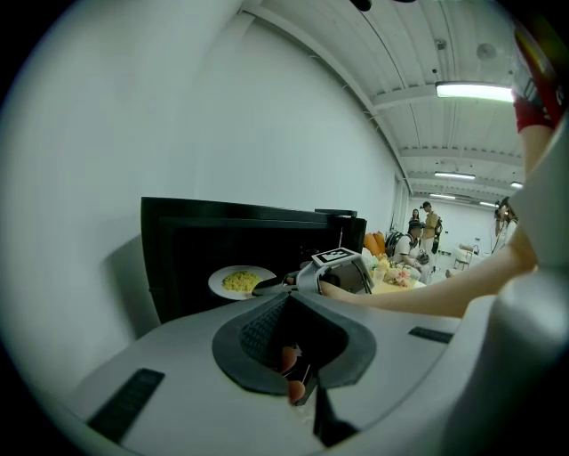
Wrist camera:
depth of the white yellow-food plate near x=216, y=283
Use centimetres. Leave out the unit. 24.5
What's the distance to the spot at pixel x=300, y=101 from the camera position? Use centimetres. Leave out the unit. 87.6
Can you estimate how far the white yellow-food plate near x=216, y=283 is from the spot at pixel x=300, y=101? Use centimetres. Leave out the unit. 133.3
